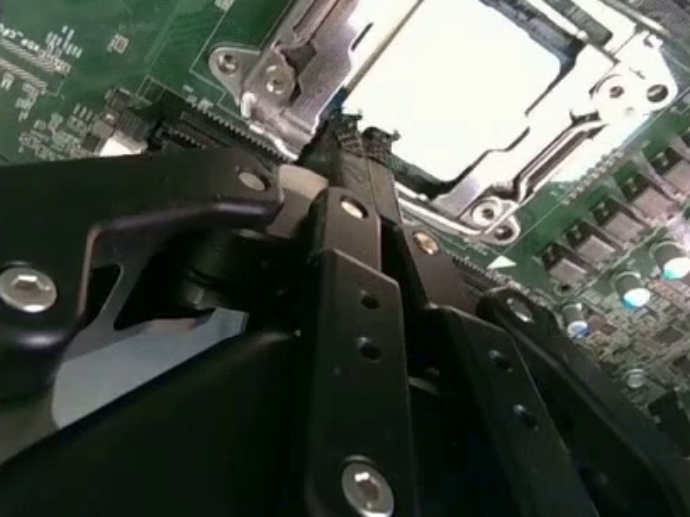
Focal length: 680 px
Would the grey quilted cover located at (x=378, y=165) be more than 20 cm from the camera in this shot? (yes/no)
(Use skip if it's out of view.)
skip
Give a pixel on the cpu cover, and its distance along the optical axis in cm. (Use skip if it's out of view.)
(x=321, y=50), 15.7 cm
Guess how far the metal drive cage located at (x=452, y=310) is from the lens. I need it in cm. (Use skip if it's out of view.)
skip
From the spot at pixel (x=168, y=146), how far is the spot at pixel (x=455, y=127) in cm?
Just about 7.5 cm.
